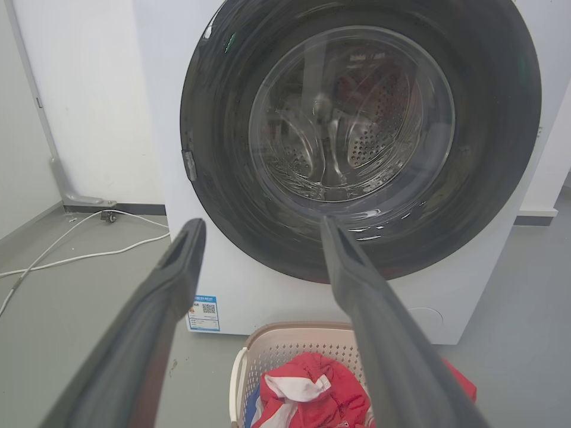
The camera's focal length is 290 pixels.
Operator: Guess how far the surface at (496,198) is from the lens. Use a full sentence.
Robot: The surface at (496,198) sits 43.1cm from the camera.
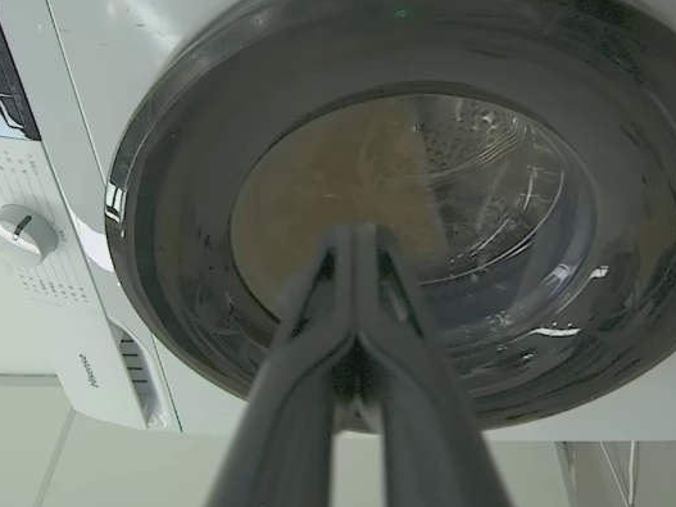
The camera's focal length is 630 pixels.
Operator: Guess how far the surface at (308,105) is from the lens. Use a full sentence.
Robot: The surface at (308,105) sits 41.5cm from the camera.
